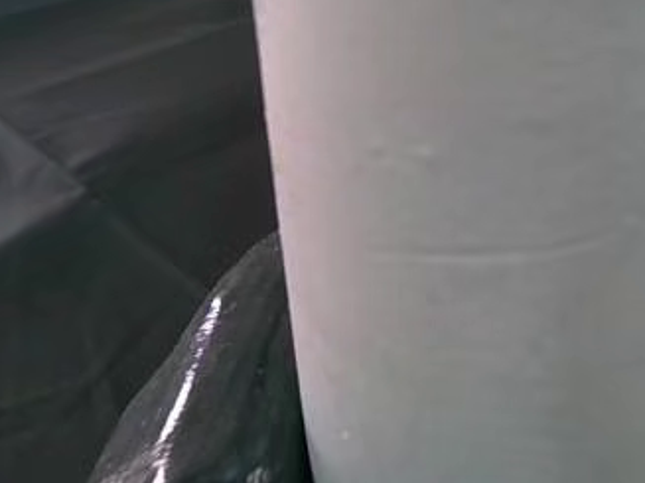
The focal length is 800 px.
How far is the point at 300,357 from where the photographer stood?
2.44 inches

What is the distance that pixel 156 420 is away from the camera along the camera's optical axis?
0.064 m

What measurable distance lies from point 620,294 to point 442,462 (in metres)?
0.017

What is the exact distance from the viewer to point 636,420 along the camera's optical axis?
0.170 ft

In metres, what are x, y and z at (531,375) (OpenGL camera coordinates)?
(0.014, -0.009, -0.051)

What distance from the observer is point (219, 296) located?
76 millimetres

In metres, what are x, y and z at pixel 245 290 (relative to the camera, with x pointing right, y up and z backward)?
(-0.007, -0.004, -0.073)

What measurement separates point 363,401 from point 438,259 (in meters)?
0.012

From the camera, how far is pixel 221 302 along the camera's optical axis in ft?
0.244

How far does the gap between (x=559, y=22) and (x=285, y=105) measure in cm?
2.0

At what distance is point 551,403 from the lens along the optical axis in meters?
0.052

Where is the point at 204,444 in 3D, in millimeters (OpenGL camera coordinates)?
(-8, -14, -60)

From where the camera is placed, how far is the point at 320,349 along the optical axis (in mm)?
58

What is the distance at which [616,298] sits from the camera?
0.162 feet

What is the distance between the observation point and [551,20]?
0.044m
